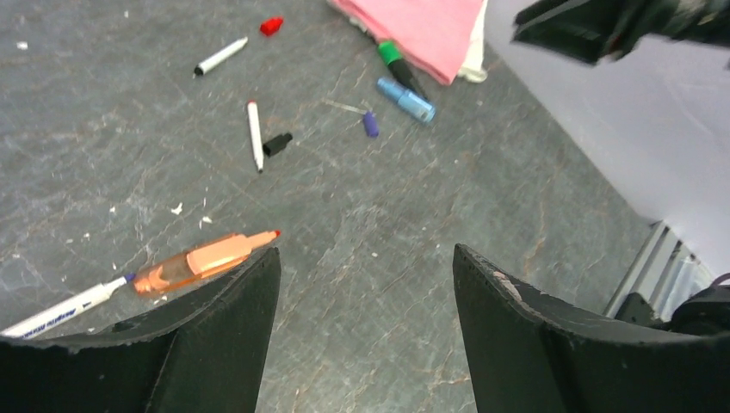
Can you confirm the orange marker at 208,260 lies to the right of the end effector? No.
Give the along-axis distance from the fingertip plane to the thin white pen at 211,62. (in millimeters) 288 mm.
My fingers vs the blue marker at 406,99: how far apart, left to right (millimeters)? Right 50 mm.
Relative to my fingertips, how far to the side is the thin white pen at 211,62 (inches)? Left 6.5 in.
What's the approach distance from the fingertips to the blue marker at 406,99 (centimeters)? 33.0 cm.
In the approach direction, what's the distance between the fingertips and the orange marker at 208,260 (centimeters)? 7.5 cm.
